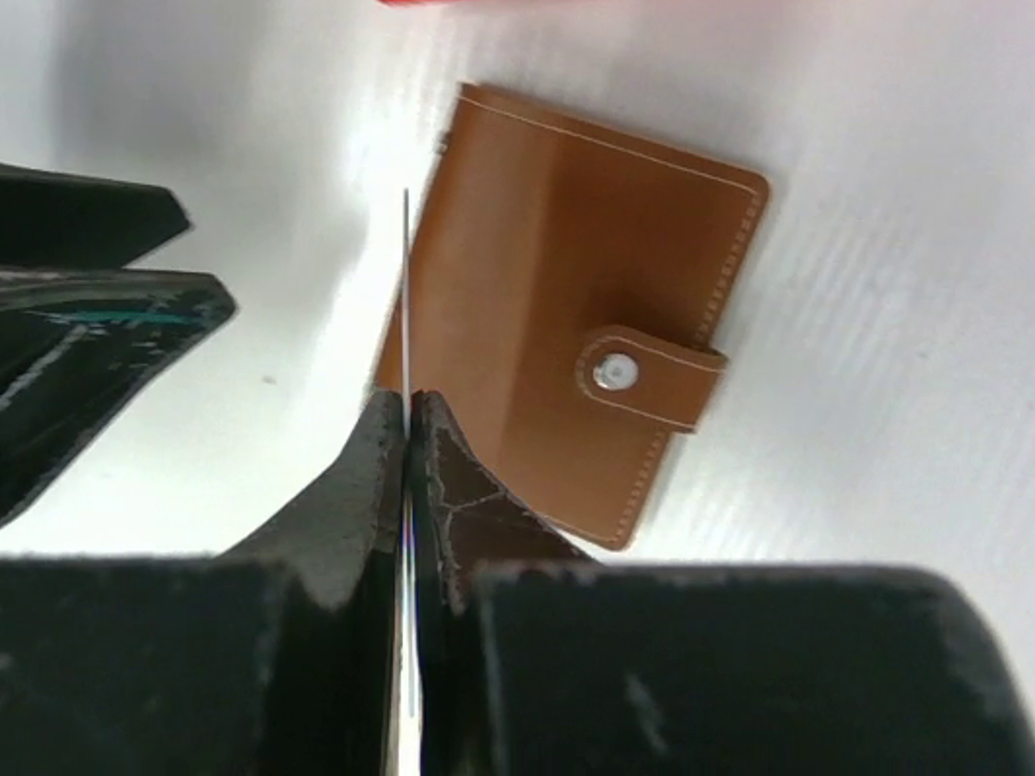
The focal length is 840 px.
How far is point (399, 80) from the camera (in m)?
0.226
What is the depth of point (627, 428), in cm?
21.3
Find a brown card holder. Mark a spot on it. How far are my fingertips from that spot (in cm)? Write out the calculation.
Where the fingertips would meet: at (406, 407), depth ≈ 15.0 cm
Brown card holder: at (582, 240), depth ≈ 20.7 cm
Ahead = object depth - fingertip depth = 20.7 - 15.0 = 5.7 cm
Right of the fingertips ≈ 4.3 cm
Down from the fingertips ≈ -3.5 cm
Distance = √(ahead² + right² + down²) = √(5.7² + 4.3² + (-3.5)²) = 8.0 cm
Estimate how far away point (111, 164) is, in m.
0.265
